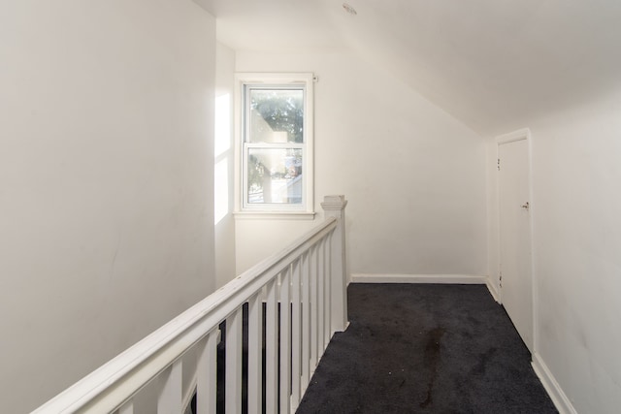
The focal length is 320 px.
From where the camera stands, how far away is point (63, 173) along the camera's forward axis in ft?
3.74

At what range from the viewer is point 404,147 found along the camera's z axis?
10.3ft

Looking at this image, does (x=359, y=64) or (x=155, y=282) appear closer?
(x=155, y=282)

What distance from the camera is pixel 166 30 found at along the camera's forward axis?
1.75m

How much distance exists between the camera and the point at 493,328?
230 cm

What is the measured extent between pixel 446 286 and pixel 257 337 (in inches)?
99.6

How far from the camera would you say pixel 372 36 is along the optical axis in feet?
7.23

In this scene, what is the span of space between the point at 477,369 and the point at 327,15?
8.30 feet

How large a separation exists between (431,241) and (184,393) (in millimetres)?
2438

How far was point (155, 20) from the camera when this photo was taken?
1650mm

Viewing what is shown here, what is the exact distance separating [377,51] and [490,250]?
6.79ft

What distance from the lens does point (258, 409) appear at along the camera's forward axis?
112cm

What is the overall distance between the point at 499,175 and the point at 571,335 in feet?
5.03

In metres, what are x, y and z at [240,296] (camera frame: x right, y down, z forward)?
(-0.21, 0.27, 0.96)

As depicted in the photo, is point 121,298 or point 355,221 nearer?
point 121,298

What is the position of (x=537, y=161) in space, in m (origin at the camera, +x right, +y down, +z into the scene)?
(1.29, -0.26, 1.83)

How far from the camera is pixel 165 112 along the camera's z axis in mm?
1737

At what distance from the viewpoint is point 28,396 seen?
1002 millimetres

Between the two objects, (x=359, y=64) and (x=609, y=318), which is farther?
(x=359, y=64)

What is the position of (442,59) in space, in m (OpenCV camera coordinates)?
(0.73, -0.81, 1.78)

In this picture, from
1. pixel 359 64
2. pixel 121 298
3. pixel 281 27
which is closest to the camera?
pixel 121 298

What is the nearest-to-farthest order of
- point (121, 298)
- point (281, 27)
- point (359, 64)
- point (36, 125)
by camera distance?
1. point (36, 125)
2. point (121, 298)
3. point (281, 27)
4. point (359, 64)

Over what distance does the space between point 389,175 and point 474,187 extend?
0.81 m
